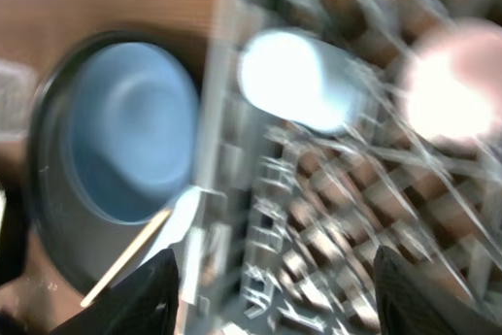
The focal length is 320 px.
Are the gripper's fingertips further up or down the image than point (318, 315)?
Up.

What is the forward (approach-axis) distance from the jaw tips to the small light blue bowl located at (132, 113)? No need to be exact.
32 centimeters.

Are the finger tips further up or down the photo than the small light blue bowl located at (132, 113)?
Down.

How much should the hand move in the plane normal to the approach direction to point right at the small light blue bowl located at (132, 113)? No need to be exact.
19 centimeters to the left, then 4 centimeters down.

